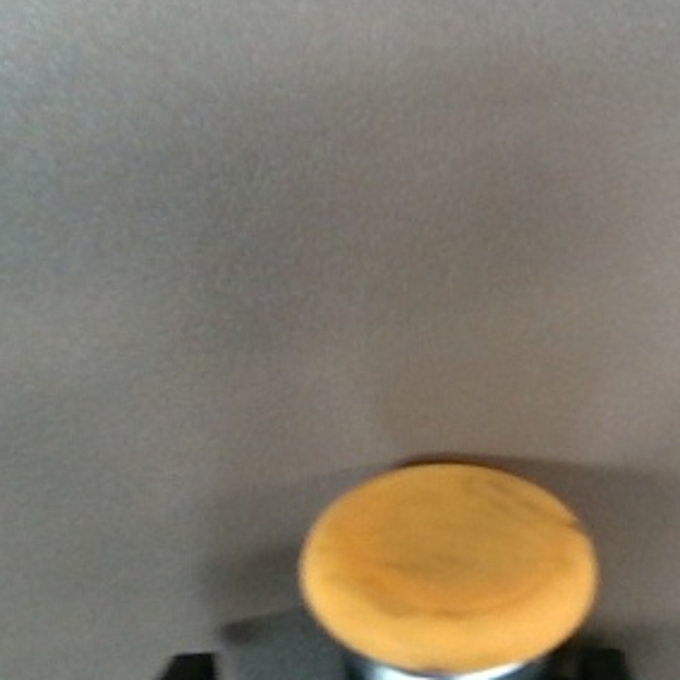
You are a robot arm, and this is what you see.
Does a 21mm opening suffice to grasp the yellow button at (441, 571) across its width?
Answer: no
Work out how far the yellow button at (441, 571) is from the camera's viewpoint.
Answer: 4.6in, roughly.
